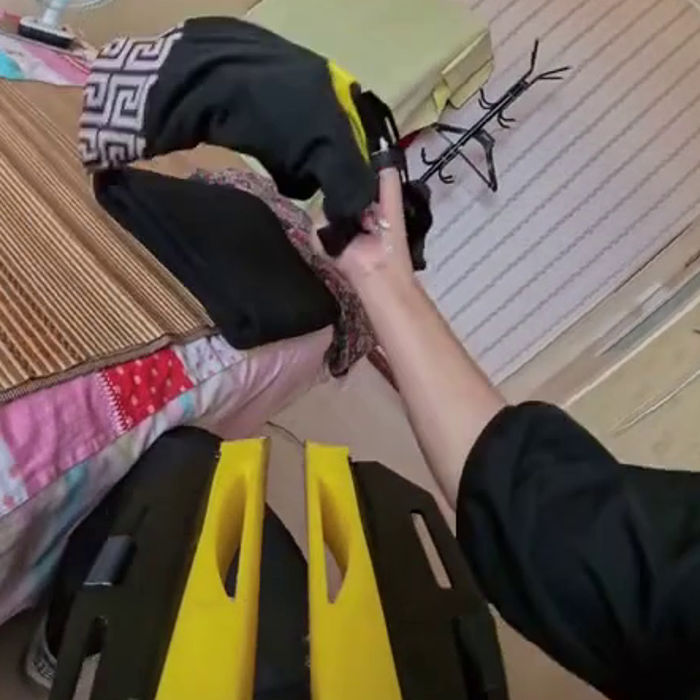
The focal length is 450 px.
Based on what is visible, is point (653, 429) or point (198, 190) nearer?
point (198, 190)

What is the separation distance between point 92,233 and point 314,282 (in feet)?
1.395

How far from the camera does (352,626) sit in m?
0.067

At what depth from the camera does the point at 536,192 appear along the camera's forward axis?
2.559 meters

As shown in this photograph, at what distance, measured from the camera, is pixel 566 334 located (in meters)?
2.712

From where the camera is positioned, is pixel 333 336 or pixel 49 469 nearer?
pixel 49 469

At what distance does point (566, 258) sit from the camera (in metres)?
2.616

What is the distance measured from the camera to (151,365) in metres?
0.474

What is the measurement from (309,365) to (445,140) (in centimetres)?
203.5

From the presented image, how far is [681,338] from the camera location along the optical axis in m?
1.405

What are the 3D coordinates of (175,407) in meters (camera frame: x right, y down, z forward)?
(-0.198, 0.061, 0.482)

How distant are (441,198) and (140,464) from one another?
259.6 cm

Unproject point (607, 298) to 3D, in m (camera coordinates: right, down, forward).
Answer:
(1.590, -0.381, 2.594)

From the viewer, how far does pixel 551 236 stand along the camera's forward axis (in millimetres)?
2602

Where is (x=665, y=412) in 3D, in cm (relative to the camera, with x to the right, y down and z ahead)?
(93.2, 13.1, 114.4)

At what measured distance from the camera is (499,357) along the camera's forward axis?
2863 mm

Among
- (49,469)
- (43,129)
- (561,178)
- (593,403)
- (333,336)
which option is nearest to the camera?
(49,469)

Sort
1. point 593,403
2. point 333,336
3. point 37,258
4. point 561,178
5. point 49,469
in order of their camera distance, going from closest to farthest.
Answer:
point 49,469 → point 37,258 → point 333,336 → point 593,403 → point 561,178

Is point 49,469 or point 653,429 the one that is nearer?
point 49,469

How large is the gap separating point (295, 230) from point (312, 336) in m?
0.273

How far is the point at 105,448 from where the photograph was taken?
1.180 feet

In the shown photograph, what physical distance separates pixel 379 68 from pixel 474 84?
61.9 cm

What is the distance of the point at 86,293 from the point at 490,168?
246.2cm
